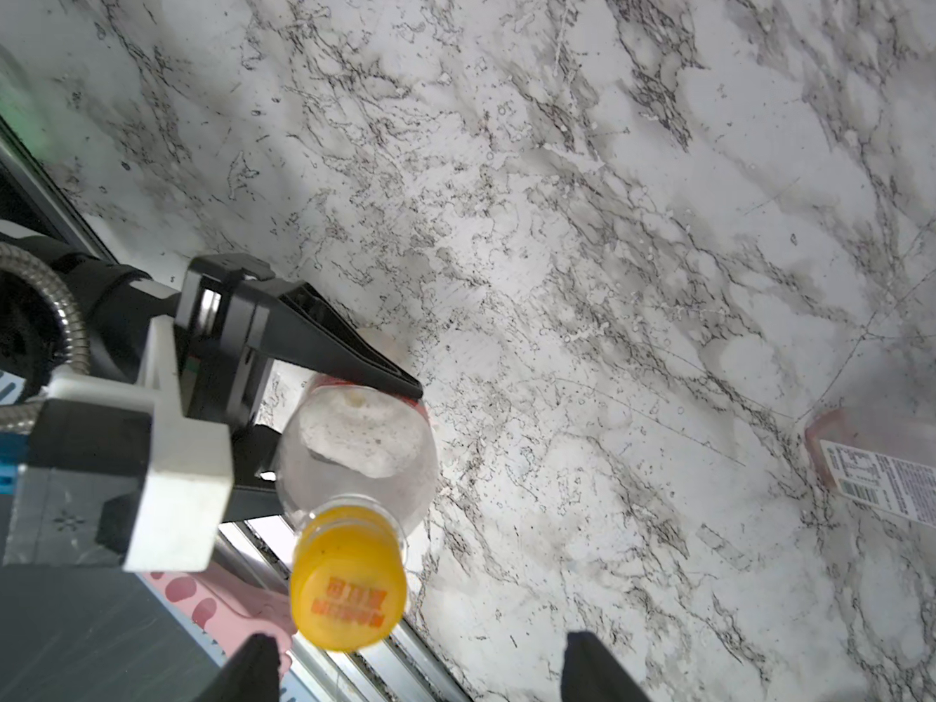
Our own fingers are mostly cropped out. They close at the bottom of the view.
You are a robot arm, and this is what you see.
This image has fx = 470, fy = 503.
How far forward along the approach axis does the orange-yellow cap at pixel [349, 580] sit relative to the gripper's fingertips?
about 2.3 cm
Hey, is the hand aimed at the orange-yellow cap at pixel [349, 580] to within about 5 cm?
yes
